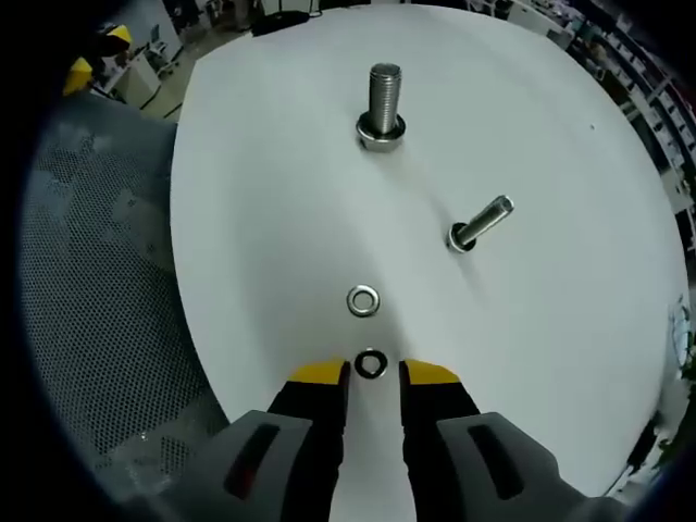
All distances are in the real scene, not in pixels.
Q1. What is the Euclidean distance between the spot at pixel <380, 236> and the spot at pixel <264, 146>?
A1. Approximately 12.3 cm

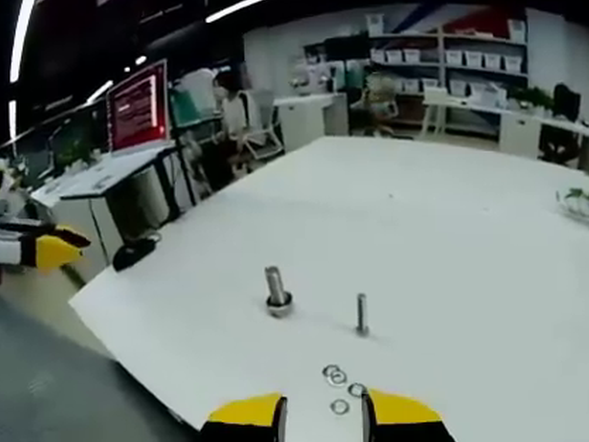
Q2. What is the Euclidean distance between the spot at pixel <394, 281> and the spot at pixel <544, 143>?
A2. Approximately 365.9 cm

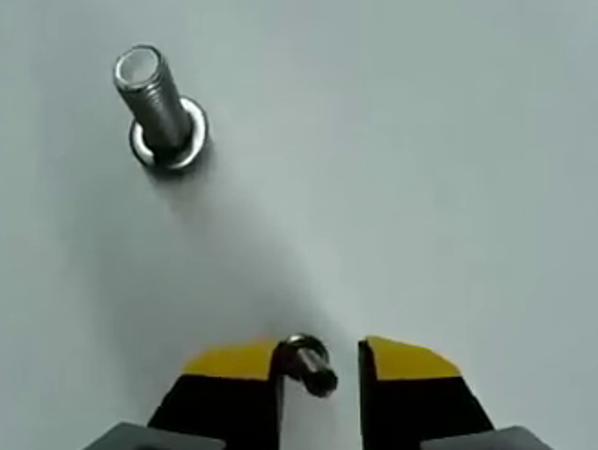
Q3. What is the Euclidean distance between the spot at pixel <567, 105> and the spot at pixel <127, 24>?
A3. Approximately 28.2 cm

